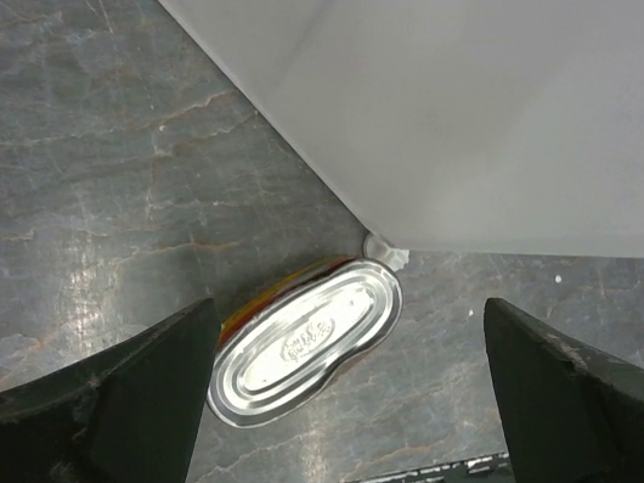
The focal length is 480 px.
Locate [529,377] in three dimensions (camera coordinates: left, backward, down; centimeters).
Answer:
(-4.7, -10.4, 3.1)

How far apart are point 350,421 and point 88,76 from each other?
29.4 cm

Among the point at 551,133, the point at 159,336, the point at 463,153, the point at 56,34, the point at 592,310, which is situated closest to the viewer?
the point at 159,336

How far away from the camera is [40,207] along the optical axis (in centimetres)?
29.6

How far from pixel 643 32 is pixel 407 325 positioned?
0.954 ft

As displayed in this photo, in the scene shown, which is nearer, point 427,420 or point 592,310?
point 427,420

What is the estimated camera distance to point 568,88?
0.417ft

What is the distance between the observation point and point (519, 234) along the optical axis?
20.0 centimetres

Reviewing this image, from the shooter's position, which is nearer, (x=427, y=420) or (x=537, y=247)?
(x=537, y=247)

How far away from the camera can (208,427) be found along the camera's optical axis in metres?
0.325

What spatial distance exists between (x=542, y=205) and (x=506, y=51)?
65mm

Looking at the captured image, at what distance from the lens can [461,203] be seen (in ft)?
0.718

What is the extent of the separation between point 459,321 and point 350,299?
4.87 inches

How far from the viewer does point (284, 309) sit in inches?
11.57

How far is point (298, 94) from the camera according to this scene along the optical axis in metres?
0.262

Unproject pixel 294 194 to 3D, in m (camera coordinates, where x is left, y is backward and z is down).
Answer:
(0.019, -0.342, -0.034)

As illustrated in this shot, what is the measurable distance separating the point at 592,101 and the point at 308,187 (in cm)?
23.6

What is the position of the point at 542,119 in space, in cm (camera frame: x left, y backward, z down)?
(-6.9, -14.3, -3.8)

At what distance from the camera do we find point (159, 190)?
0.316 m

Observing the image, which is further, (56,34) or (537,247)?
(56,34)

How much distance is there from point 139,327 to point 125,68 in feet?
0.541

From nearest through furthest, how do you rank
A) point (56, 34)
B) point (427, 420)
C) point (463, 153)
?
point (463, 153) < point (56, 34) < point (427, 420)

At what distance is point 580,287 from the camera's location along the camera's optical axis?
16.64 inches
